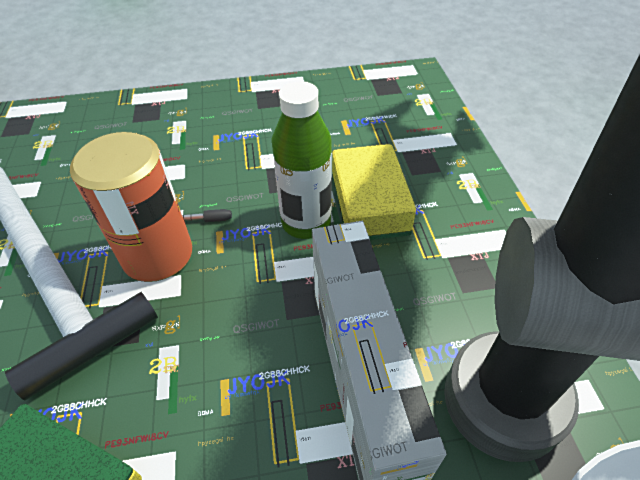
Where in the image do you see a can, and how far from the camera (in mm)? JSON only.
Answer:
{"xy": [133, 204], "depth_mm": 355}

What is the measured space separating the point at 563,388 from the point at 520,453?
6.4 cm

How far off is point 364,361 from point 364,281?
0.058 m

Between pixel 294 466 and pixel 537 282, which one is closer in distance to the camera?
pixel 537 282

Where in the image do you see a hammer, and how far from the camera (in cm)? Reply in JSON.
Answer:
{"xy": [62, 306], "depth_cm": 38.5}

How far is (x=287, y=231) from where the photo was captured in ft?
1.520

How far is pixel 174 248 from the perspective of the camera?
16.24 inches

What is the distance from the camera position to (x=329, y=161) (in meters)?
0.407

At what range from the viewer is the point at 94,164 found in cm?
35.1

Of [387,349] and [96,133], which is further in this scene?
[96,133]

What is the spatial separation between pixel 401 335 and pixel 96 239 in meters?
0.326

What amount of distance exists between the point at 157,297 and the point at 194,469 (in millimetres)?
153

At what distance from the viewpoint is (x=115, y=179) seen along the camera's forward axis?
34.0 cm

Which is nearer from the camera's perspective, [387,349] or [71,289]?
[387,349]

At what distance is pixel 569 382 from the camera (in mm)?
268

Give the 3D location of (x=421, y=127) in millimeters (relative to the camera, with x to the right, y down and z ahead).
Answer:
(123, -136, 572)

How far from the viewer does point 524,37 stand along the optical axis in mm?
2415

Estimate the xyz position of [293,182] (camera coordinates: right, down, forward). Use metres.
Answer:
(-0.023, -0.049, 0.405)

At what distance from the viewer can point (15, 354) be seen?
1.266 ft
